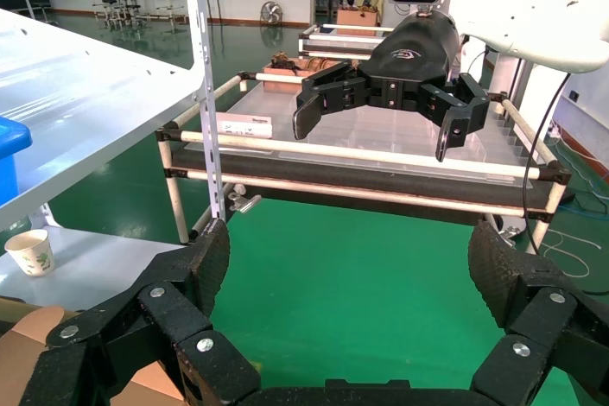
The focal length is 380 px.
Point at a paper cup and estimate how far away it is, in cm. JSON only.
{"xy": [28, 245], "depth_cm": 74.8}
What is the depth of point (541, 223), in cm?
98.1
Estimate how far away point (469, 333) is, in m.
0.565
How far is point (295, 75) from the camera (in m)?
1.569
